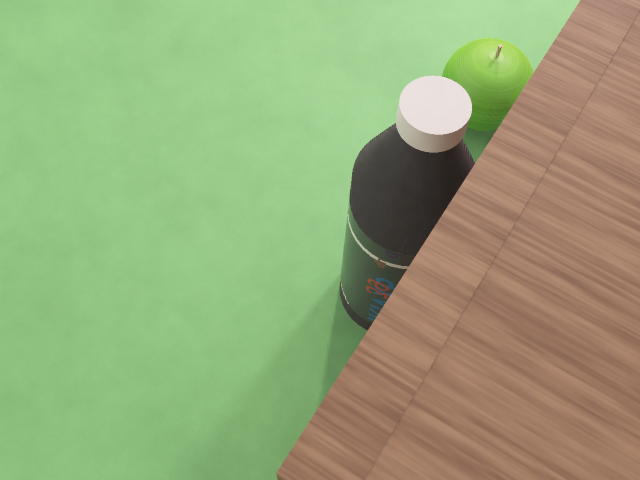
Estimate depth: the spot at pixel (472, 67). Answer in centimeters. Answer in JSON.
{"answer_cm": 49.4}
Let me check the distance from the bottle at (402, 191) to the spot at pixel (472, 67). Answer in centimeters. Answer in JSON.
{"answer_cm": 19.6}
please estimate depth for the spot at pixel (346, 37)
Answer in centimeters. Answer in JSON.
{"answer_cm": 57.5}
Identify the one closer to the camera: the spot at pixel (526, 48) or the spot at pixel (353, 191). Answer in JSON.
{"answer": "spot at pixel (353, 191)"}
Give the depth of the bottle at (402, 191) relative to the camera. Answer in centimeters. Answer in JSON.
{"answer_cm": 33.3}
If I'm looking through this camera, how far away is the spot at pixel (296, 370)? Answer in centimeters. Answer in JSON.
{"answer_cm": 45.4}
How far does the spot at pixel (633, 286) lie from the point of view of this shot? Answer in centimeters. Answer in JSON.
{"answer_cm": 19.7}
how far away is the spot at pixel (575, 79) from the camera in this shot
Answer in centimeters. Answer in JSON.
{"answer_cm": 22.7}
